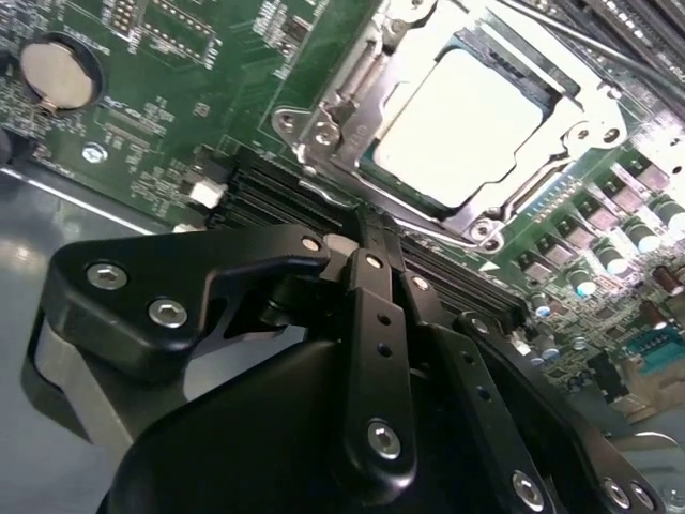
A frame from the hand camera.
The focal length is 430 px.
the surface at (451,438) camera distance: 7.7 centimetres
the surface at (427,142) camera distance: 13.7 centimetres
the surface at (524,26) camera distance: 12.0 centimetres
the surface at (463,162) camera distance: 14.2 centimetres
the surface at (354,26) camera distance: 12.3 centimetres
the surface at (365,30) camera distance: 11.9 centimetres
